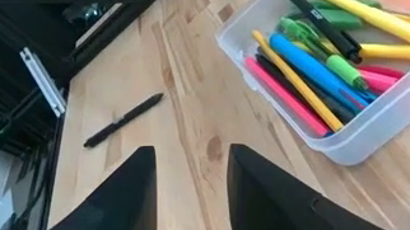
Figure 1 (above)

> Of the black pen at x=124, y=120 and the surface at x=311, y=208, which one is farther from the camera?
black pen at x=124, y=120
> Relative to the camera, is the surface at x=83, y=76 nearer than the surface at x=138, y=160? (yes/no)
No
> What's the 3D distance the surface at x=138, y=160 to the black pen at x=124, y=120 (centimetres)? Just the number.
44.3
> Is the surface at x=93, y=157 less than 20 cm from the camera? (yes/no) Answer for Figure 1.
No
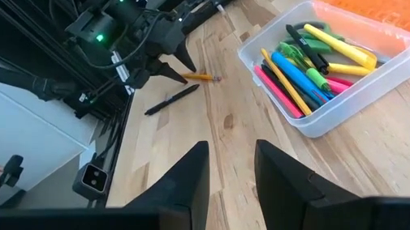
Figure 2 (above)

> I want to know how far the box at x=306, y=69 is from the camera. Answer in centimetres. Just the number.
31.4
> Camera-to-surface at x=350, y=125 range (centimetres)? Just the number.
25.3
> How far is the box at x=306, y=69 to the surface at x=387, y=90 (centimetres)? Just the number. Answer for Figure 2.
9.2
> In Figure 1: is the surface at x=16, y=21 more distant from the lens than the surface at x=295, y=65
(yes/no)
Yes
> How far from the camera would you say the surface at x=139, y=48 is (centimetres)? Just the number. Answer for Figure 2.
43.9
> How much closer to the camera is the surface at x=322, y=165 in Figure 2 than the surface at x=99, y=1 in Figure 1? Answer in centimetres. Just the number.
48.1
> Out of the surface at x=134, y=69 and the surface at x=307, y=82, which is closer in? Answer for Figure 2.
surface at x=307, y=82
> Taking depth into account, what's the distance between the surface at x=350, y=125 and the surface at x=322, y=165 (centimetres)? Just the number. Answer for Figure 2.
4.9
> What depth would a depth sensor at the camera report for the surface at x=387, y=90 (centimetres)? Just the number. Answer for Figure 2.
24.4
